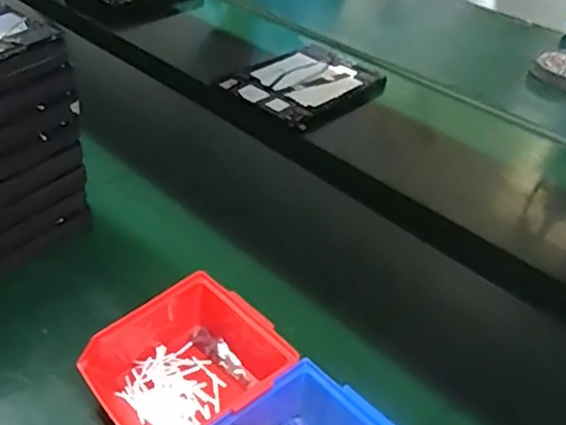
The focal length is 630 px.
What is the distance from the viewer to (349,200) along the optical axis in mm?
819

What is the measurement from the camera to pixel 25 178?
0.562 metres

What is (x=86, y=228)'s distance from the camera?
646 mm

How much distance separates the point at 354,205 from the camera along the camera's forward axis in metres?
0.818

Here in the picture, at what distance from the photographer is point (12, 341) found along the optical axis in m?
0.530

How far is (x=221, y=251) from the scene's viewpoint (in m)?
0.657

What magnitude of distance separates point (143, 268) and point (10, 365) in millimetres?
164

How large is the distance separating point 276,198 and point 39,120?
1.178 feet

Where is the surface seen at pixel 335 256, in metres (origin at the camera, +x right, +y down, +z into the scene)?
(0.061, 0.056, 0.837)

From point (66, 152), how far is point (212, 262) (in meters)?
0.185

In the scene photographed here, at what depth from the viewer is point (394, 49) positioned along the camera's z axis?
159.9cm

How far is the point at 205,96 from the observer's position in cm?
90.6

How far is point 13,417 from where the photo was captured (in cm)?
48.5

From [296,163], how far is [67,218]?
12.31 inches

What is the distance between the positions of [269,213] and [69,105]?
33.3 centimetres

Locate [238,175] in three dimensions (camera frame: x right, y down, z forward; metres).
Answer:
(-0.060, -0.047, 0.819)

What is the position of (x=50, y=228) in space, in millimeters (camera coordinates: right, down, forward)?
(-236, 16, 614)
